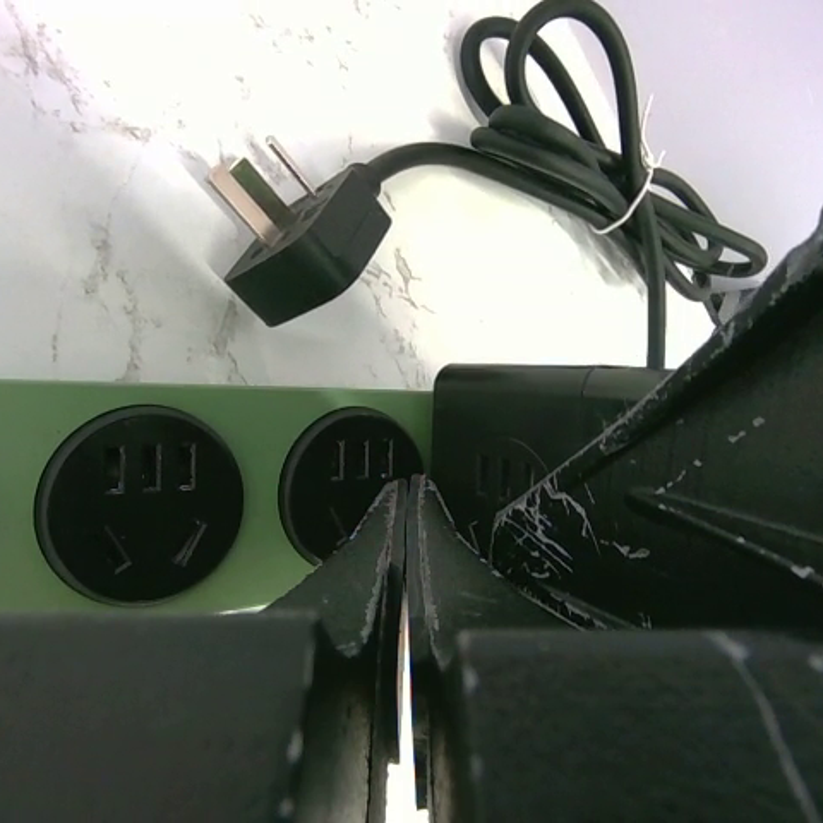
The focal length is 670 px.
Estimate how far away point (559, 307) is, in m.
0.271
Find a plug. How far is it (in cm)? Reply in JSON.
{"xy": [318, 244], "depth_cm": 14.9}
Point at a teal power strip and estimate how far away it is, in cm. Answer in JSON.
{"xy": [4, 427], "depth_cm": 11.1}
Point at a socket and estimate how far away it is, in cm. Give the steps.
Location: (138, 510)
Edges: (35, 505), (242, 505)
Size in the image = 242 − 35 = 207 px
Real size ≈ 3.6 cm
Distance from the camera = focal length × real size ÷ size in the image = 670 × 3.6 ÷ 207 = 11.7 cm
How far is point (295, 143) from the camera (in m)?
0.190
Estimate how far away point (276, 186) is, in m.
0.186
